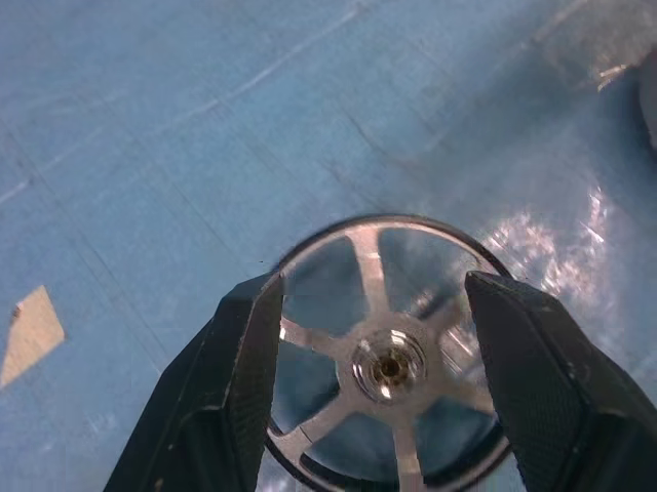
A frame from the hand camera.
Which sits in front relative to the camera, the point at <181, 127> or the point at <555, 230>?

The point at <555, 230>

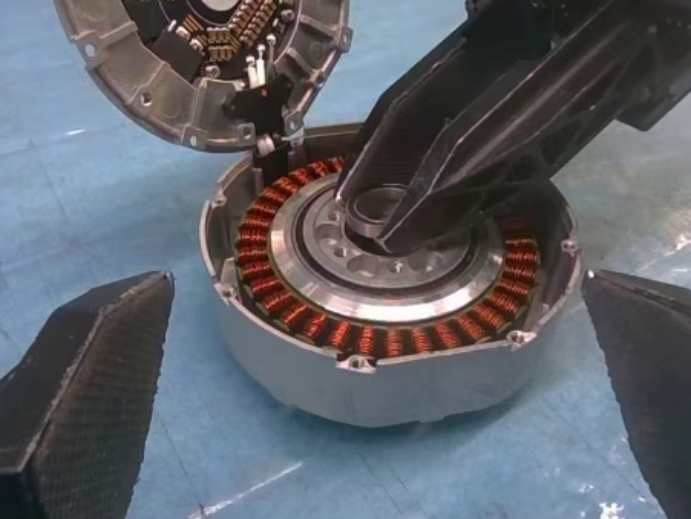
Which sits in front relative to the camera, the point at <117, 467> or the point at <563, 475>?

The point at <117, 467>

